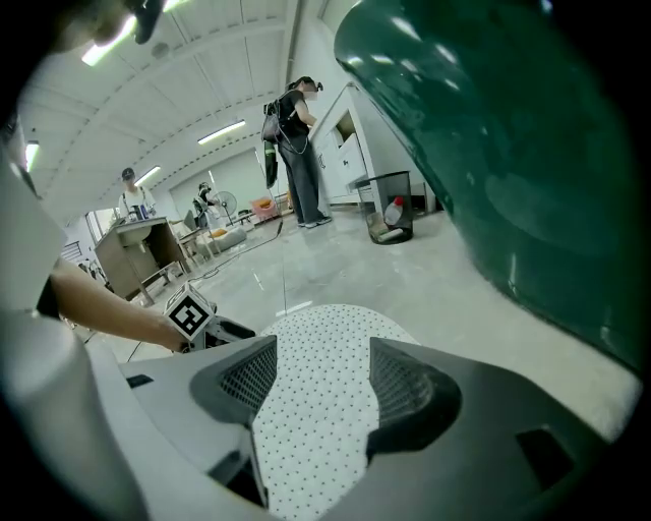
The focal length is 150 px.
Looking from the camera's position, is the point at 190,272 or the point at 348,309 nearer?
the point at 348,309

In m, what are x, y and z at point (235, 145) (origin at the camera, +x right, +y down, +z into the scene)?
(-2.805, -3.756, 3.806)

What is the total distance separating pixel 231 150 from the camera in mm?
3832

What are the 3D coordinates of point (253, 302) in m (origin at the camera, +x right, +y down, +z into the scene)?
(-0.244, 0.141, 0.505)

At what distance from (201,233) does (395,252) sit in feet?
6.713

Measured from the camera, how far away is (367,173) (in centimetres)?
68.5

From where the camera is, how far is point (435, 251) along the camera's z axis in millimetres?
440

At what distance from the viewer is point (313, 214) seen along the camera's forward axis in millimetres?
1340

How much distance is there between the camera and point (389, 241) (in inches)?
23.39

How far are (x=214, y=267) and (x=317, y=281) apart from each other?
1.295 metres

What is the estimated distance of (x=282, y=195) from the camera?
464.0cm

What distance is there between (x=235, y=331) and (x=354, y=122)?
0.932 m

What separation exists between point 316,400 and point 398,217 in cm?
60.0

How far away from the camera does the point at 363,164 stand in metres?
0.675

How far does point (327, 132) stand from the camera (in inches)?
33.69

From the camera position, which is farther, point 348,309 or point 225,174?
point 225,174

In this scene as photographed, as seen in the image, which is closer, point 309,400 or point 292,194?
point 309,400
